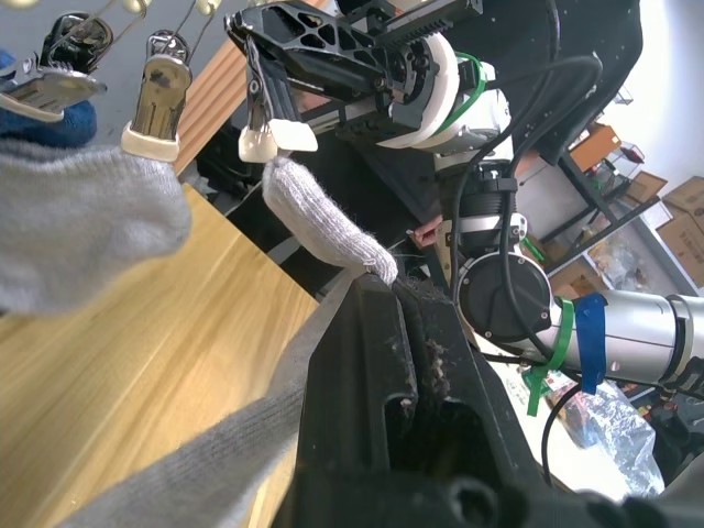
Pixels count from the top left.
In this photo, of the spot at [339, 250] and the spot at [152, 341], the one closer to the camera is the spot at [339, 250].
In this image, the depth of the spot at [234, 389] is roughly 17.4 in.
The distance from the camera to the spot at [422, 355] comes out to 2.7 in.
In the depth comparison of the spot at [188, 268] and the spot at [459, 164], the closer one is the spot at [459, 164].
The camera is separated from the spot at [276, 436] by 3.4 in.
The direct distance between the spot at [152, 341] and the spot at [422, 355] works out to 16.1 in.
